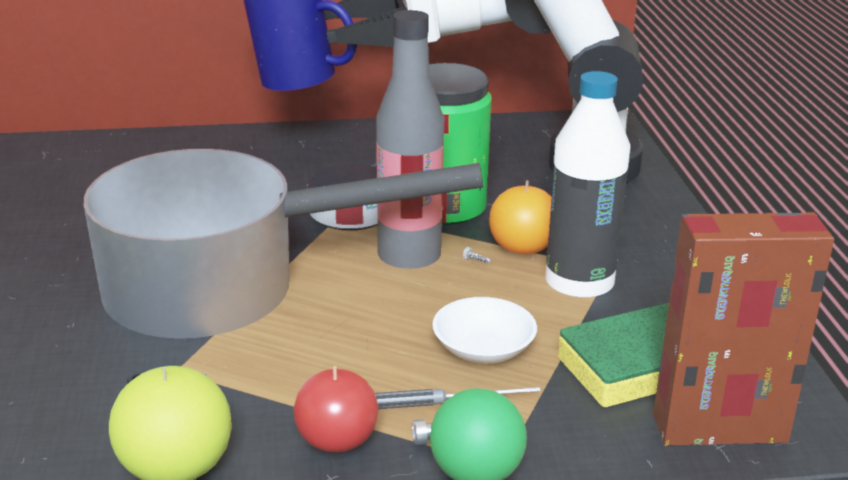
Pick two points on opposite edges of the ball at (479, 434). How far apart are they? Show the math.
Actual size ≈ 6.5 cm
Endpoints: (430, 434), (526, 434)
Size in the image = 526 − 430 = 96 px
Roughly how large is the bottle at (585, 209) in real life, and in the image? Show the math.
Actual size ≈ 19.8 cm
Endpoints: (577, 295), (600, 72)
Size in the image = √((600 − 577)² + (295 − 72)²) = 224 px
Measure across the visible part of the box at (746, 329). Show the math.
Actual size ≈ 9.8 cm
Endpoints: (667, 318), (811, 339)
Size in the image = √((811 − 667)² + (339 − 318)²) = 146 px
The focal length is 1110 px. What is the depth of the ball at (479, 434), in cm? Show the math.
Distance from the camera = focal length × actual size / size in the image = 1110 × 6.5 / 96 = 75.2 cm
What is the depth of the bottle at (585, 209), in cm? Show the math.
Distance from the camera = focal length × actual size / size in the image = 1110 × 19.8 / 224 = 98.1 cm
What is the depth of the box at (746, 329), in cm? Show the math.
Distance from the camera = focal length × actual size / size in the image = 1110 × 9.8 / 146 = 74.5 cm
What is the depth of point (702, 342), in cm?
77.0
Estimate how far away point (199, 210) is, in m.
1.049
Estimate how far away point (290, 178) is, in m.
1.185
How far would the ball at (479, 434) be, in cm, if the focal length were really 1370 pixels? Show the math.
Distance from the camera = focal length × actual size / size in the image = 1370 × 6.5 / 96 = 92.8 cm
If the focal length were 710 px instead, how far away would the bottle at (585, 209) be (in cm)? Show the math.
Distance from the camera = focal length × actual size / size in the image = 710 × 19.8 / 224 = 62.8 cm
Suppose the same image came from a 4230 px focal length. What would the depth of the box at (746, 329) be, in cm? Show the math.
Distance from the camera = focal length × actual size / size in the image = 4230 × 9.8 / 146 = 283.9 cm
